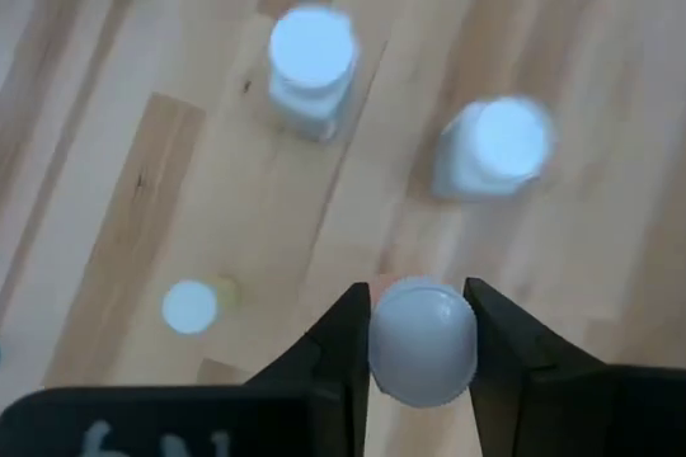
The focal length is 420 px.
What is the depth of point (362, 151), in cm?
27.7
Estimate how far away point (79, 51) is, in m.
0.263
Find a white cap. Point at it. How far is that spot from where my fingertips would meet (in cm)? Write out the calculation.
Where the fingertips would meet: at (404, 302), depth ≈ 10.9 cm
White cap: at (423, 330), depth ≈ 8.7 cm
Forward = object depth − fingertip depth = 8.7 − 10.9 = -2.2 cm
Right of the fingertips ≈ 0.2 cm
Down from the fingertips ≈ 0.2 cm
Total distance = √(forward² + right² + down²) = √((-2.2)² + 0.2² + 0.2²) = 2.2 cm
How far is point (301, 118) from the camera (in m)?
0.222
